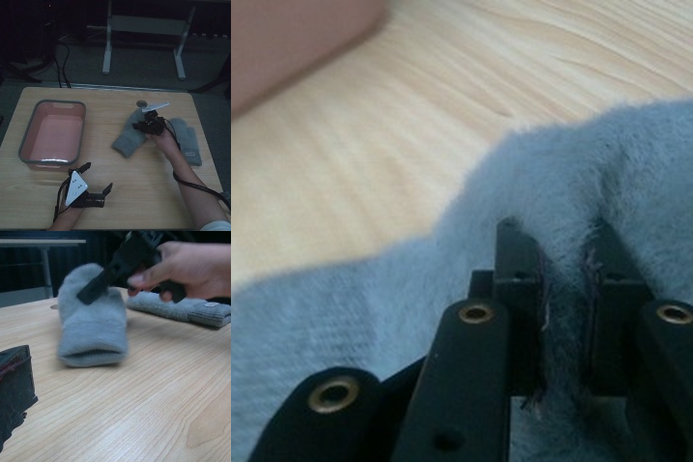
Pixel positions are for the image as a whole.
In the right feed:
nearer item, pixel (630, 303) vs pixel (472, 43) = Pixel (630, 303)
camera depth of pixel (688, 79) = 20.0 cm
pixel (564, 210) vs pixel (287, 99) nearer = Pixel (564, 210)
